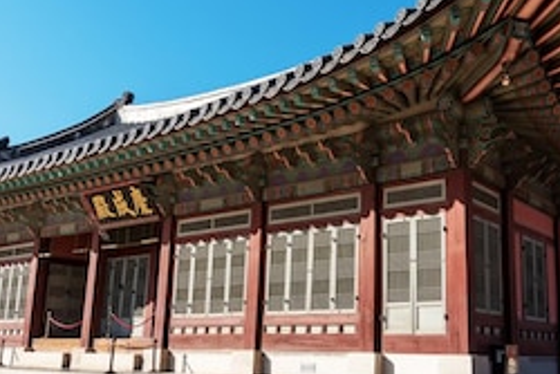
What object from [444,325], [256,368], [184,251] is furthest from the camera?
[184,251]

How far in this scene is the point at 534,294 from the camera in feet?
35.3

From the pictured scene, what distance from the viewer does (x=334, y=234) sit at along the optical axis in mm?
10539

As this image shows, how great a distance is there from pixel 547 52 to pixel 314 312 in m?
5.59

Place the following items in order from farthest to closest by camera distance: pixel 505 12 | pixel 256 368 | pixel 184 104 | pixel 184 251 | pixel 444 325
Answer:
pixel 184 104
pixel 184 251
pixel 256 368
pixel 444 325
pixel 505 12

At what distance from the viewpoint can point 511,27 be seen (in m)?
6.95

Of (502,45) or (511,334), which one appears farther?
(511,334)

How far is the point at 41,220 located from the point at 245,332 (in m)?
7.64

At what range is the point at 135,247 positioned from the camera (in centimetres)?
1526

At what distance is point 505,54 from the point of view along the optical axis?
24.3ft

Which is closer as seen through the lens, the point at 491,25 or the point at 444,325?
the point at 491,25

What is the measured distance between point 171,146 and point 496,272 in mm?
6229

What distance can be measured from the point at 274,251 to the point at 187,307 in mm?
2466

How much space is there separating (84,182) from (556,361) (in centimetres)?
1072

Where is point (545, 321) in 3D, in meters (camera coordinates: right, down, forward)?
(5.02, 2.53, 11.04)

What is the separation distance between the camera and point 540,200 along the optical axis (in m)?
11.5

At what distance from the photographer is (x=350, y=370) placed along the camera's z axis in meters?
9.64

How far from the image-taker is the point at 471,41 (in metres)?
7.42

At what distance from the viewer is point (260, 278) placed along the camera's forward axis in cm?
1145

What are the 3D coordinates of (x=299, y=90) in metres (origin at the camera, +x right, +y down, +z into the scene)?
(0.32, -1.37, 9.05)

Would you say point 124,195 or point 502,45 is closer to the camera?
point 502,45

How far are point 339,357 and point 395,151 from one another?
11.5 feet

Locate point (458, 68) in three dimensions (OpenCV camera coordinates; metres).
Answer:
(2.38, -1.57, 8.08)
